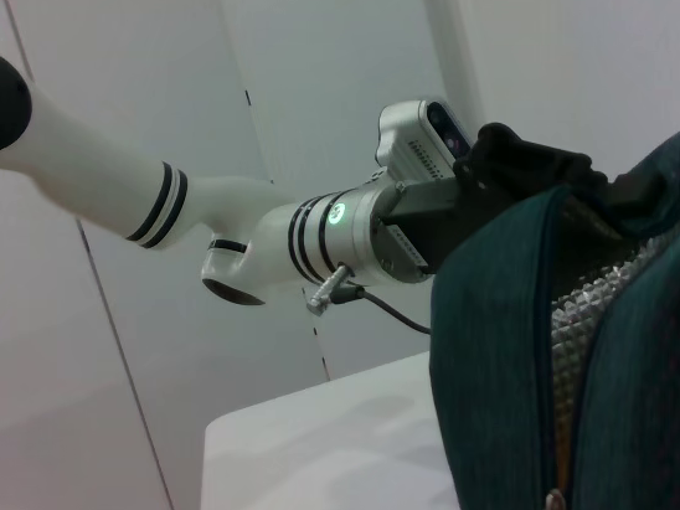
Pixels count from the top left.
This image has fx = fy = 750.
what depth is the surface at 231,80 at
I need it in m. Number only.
1.51
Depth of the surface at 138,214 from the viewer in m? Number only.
0.52
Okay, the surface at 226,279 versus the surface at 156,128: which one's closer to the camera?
surface at 226,279
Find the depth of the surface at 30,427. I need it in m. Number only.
1.61
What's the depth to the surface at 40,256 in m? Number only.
1.55
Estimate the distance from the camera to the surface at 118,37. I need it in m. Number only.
1.48
